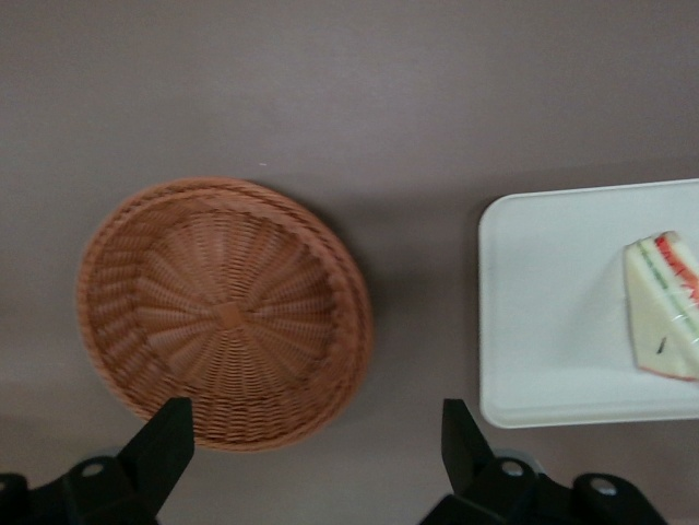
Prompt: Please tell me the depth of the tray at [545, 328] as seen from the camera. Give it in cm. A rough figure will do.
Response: 45

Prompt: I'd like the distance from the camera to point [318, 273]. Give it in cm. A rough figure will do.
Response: 43

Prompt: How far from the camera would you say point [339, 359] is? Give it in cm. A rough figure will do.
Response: 44

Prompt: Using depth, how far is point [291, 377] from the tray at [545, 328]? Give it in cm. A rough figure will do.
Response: 28

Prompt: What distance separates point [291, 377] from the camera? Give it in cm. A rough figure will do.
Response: 47

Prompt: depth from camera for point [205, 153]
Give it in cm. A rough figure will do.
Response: 42

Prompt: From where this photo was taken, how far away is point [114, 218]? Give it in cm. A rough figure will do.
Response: 38

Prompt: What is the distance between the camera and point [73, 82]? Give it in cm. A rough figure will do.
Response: 41

